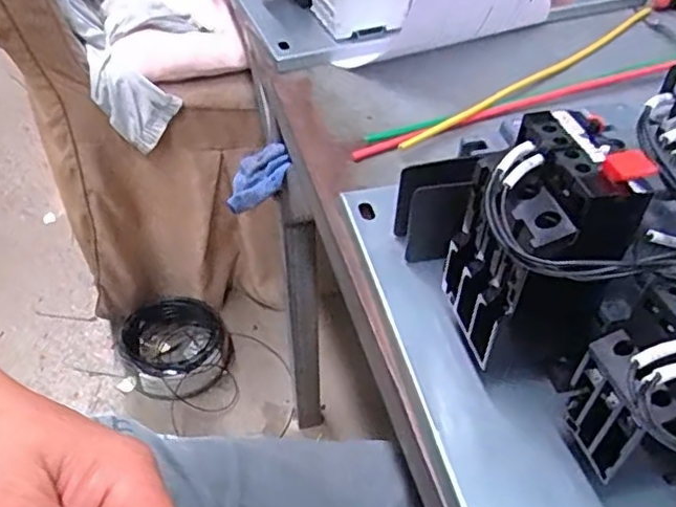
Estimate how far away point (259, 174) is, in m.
0.67
